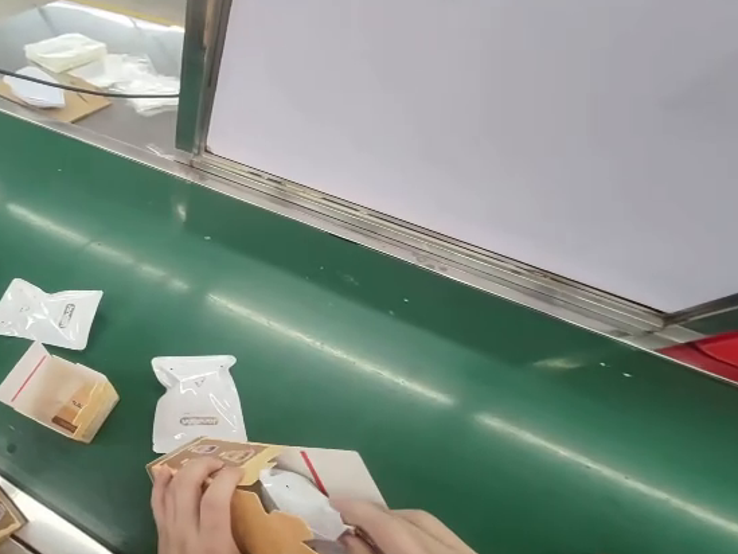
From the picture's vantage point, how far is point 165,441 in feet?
1.373

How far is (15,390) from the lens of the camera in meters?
0.291

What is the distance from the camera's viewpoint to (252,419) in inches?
20.04

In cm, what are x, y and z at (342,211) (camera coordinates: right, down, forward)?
(-4.0, -14.3, 76.1)

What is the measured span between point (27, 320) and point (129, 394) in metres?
0.185

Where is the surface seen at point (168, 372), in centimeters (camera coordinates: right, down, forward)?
(-21.4, 14.9, 45.5)

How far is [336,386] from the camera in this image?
0.587 m

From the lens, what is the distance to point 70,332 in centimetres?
43.7

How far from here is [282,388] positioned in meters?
0.554

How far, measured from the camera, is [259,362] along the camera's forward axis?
1.839ft

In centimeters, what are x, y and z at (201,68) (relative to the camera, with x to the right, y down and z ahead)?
(-21.1, -38.5, 56.2)

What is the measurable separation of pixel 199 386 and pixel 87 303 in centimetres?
19.8

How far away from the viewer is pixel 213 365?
1.575 feet

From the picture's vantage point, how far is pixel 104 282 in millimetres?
549
